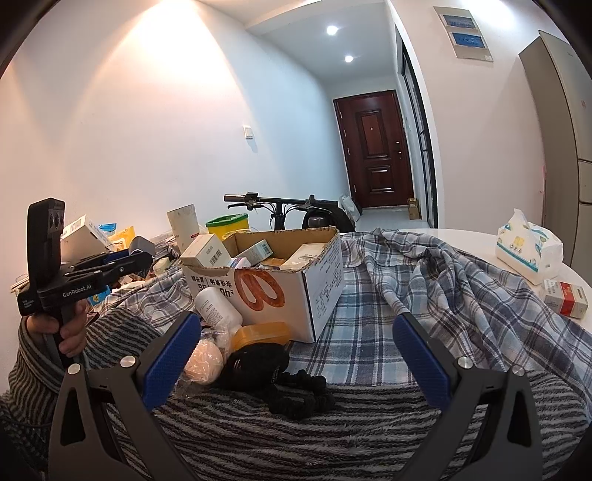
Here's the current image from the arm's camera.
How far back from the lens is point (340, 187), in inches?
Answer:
138.3
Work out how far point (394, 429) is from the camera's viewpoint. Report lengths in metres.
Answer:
0.105
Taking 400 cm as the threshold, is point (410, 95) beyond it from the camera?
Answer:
no
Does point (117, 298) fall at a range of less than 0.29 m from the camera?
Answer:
no
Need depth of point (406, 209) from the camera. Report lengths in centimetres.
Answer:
365.3
